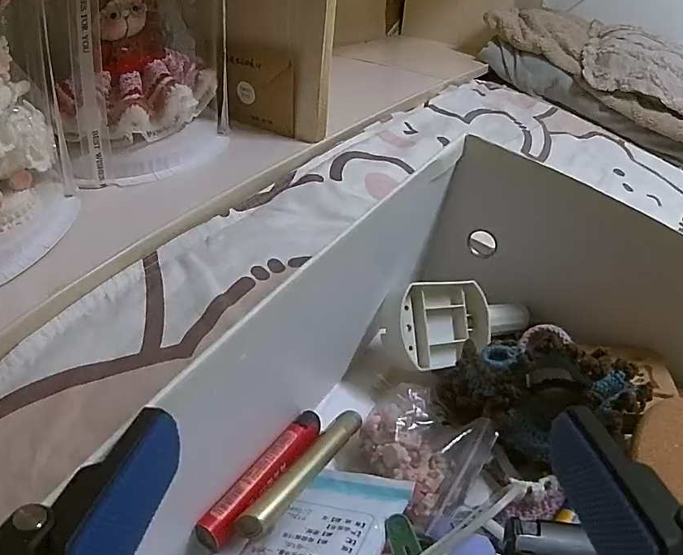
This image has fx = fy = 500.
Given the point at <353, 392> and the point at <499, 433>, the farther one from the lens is the point at <353, 392>.
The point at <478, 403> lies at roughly 217 mm from the camera.
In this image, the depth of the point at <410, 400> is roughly 231 mm.
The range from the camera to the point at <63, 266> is 294 mm.
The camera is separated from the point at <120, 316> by 282 mm.
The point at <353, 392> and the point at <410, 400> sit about 41 mm from each other.
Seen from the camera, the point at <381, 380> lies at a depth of 261 mm.
